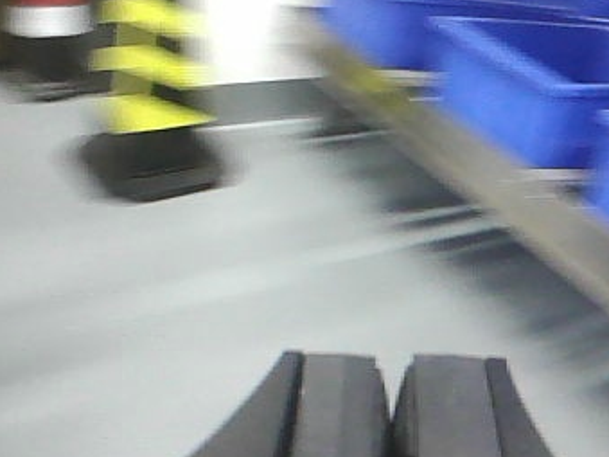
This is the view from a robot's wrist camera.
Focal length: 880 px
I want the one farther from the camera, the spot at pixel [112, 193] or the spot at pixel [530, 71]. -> the spot at pixel [112, 193]
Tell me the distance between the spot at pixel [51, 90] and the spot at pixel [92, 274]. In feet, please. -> 3.0 feet
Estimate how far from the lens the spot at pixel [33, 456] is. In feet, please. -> 4.4 feet
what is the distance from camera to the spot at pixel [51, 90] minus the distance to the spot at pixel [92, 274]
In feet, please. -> 2.4 feet
